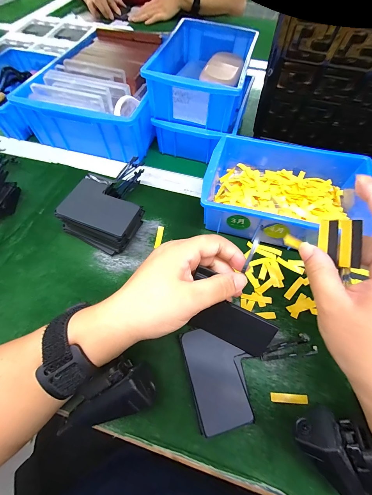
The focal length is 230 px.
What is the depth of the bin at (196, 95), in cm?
35.0
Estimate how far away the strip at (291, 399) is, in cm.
21.5
